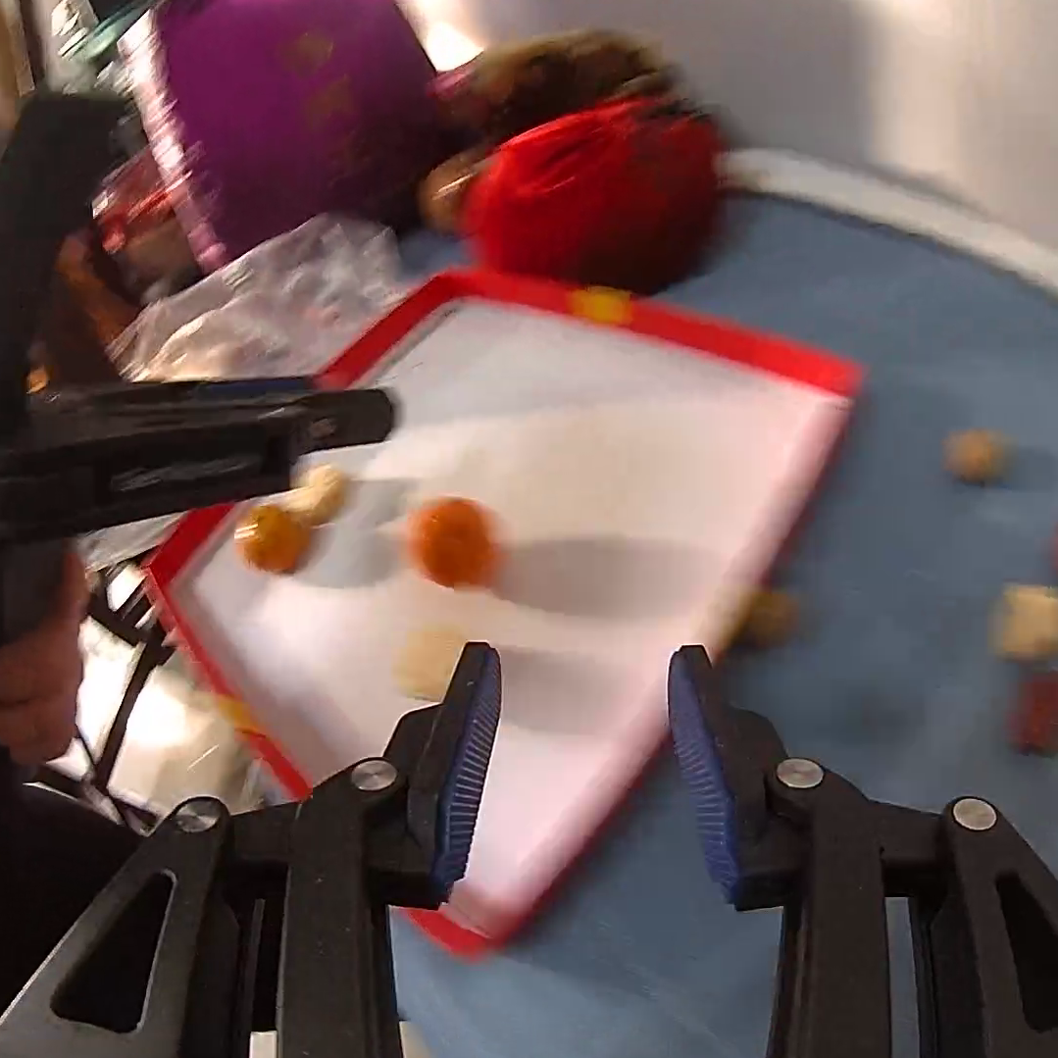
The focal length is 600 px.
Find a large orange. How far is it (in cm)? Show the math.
Pixel: (452, 545)
Opposite edges: (453, 497), (453, 586)
Size in the image = 586 − 497 = 89 px
Real size ≈ 3.6 cm
Depth = focal length × real size / size in the image = 600 × 3.6 / 89 = 24.3 cm
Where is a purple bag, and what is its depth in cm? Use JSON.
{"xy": [282, 76], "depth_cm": 34.0}
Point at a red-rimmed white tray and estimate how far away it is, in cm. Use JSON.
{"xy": [642, 448], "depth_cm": 27.1}
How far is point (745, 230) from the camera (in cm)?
35.7
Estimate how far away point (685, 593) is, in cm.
22.5
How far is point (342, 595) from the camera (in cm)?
26.1
